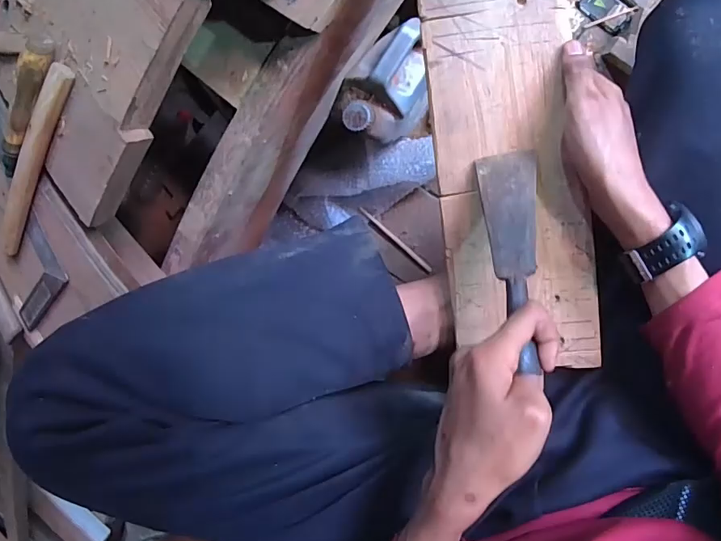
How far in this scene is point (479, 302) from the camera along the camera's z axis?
0.393m

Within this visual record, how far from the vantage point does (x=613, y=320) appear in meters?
0.375

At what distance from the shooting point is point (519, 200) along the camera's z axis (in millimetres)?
338

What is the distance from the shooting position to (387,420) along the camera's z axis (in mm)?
403

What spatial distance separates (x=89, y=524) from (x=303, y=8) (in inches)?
43.16

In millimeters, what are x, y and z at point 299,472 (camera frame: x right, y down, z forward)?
(-52, 155, 363)

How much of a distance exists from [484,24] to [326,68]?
27.3 cm

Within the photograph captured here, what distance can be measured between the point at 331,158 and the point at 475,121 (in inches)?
23.66

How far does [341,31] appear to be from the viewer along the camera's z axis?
52.4 cm

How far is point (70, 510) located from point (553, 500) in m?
1.056

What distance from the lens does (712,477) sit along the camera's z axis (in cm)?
30.8

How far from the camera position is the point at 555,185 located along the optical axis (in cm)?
34.8

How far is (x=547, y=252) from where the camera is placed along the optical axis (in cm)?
36.4

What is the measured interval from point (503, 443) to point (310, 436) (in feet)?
0.520

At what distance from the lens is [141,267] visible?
2.046 ft

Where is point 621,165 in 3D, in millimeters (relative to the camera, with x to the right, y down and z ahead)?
(170, -71, 292)

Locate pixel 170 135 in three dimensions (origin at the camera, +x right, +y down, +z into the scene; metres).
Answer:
(-0.448, -0.301, 1.059)

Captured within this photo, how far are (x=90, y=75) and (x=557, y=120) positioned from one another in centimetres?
37.2
